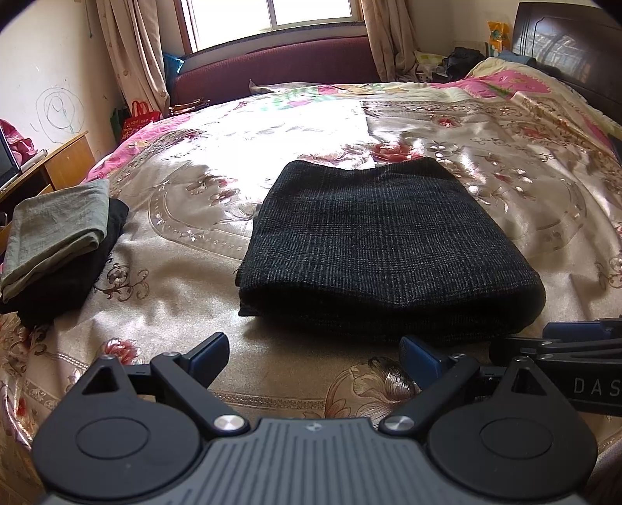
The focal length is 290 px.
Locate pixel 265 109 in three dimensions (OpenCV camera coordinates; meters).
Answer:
(-0.169, -0.552, 0.885)

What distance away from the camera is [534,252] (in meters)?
0.24

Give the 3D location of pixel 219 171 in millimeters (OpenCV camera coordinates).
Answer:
(-159, -164, 452)

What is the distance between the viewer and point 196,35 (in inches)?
67.48

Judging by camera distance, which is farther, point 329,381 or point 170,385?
point 329,381

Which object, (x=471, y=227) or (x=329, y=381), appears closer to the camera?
(x=329, y=381)

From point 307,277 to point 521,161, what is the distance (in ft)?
1.61

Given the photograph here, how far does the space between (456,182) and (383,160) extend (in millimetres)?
178

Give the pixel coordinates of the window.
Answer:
(273, 20)

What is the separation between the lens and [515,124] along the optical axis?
1.900ft

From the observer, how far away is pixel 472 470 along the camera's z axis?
4.1 cm

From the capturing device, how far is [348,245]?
0.21 m

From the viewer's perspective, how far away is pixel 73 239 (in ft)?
0.88

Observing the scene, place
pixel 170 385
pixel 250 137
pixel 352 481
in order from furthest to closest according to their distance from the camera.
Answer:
pixel 250 137, pixel 170 385, pixel 352 481

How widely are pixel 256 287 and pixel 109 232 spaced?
12.54 inches

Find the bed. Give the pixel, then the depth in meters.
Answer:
(186, 279), 0.271 meters

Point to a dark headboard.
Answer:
(563, 34)

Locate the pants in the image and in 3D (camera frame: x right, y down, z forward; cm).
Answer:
(388, 244), at (5.6, -1.9, 21.2)

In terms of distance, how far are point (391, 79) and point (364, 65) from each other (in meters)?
0.23

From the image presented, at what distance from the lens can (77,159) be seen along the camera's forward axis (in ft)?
3.42

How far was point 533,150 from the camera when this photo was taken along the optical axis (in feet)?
1.57
